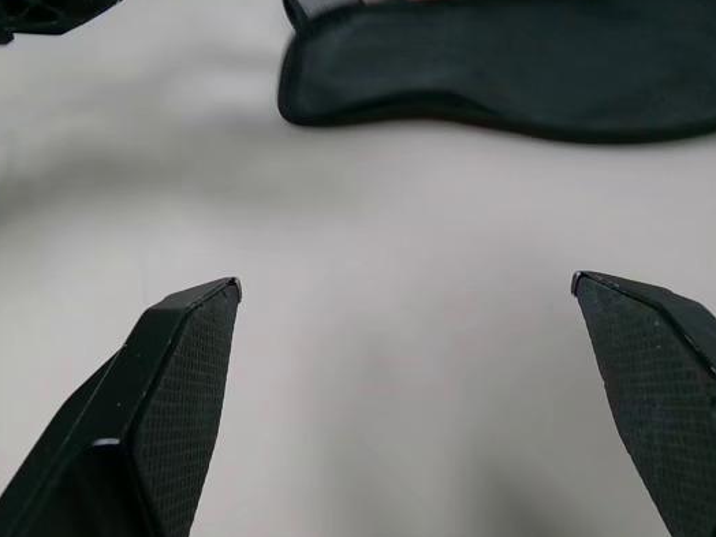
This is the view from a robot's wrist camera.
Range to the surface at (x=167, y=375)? roughly 6.9 centimetres
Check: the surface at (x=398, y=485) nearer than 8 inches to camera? yes
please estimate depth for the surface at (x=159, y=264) roughly 23.0 centimetres
